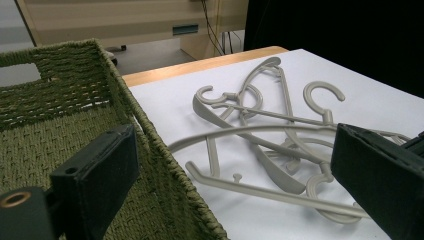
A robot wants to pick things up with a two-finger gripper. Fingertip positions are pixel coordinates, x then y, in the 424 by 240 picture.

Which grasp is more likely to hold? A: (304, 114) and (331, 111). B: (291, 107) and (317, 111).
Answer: A

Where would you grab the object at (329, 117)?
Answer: [[307, 115], [335, 119]]

